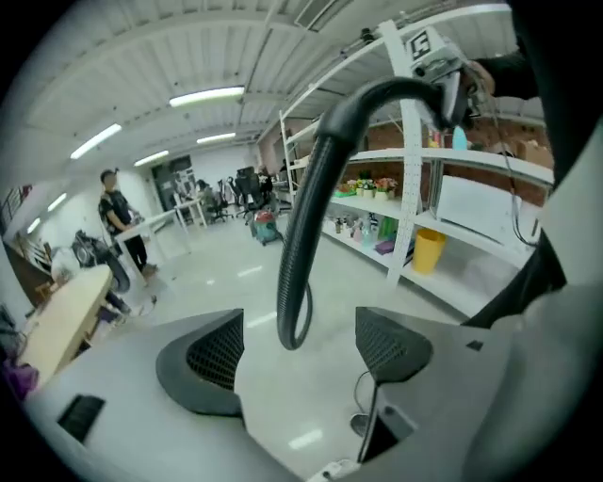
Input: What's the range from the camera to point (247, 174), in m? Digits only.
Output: 2.46
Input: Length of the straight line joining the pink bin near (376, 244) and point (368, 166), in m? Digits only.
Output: No pink bin in view.
